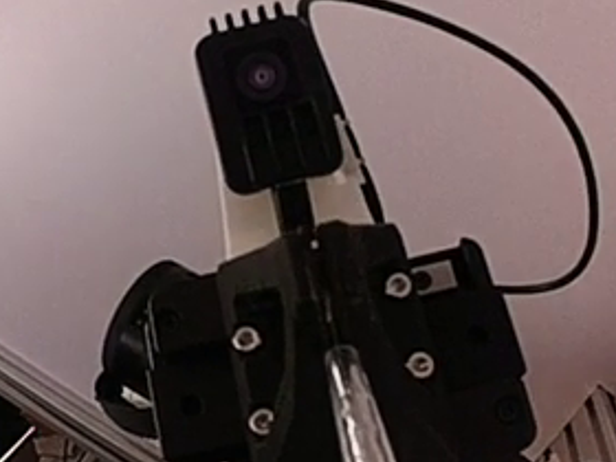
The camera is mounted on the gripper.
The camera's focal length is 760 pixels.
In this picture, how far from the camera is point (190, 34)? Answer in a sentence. Point (190, 34) has a depth from the camera of 59.1 cm.
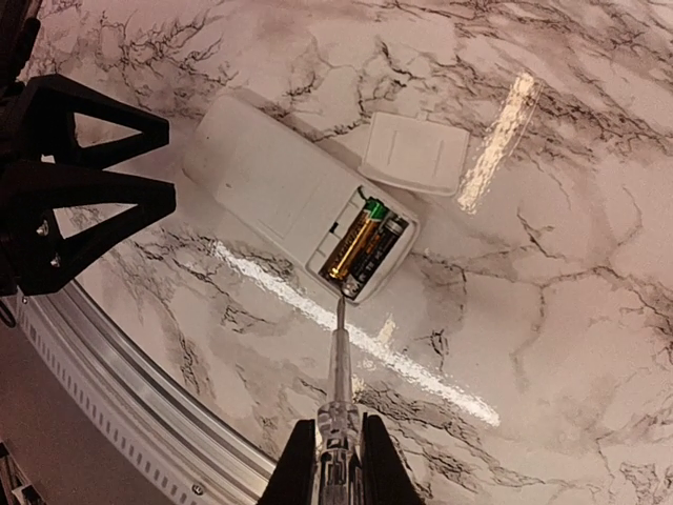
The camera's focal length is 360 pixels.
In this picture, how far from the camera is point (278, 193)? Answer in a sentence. Point (278, 193) has a depth from the camera of 17.4 cm.
